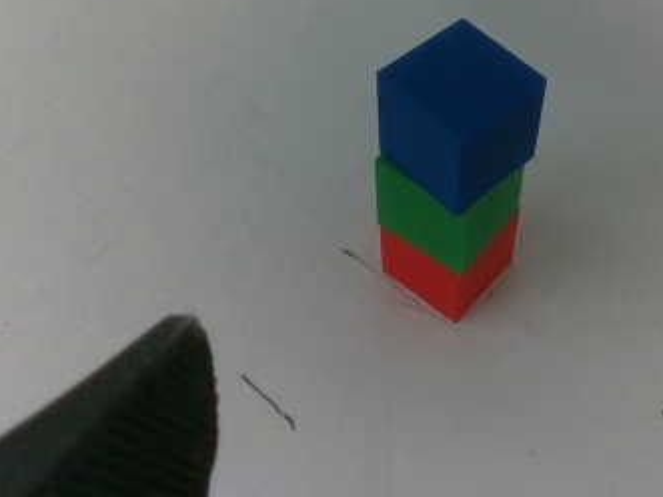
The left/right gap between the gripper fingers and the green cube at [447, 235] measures 0.5 centimetres left.
